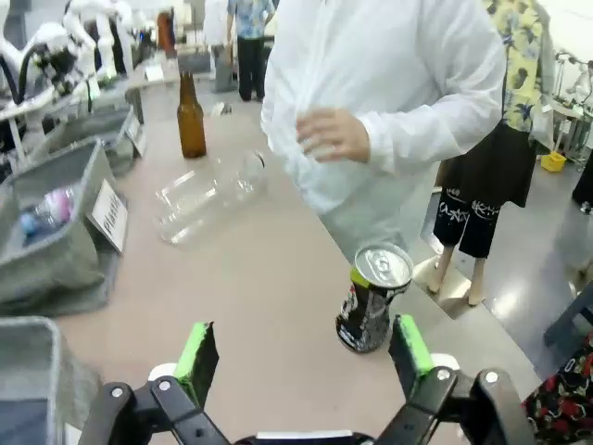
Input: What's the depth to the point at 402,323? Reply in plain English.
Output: Looks like 12.7 centimetres.
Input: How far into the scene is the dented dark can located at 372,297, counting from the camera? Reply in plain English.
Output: That's 27.4 centimetres.
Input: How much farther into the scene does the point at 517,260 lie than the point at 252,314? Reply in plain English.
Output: That's about 153.0 centimetres.
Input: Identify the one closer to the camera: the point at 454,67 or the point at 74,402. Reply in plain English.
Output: I'd say the point at 74,402.
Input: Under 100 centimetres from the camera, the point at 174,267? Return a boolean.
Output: true
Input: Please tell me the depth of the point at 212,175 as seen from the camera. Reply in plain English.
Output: Approximately 62.8 centimetres.
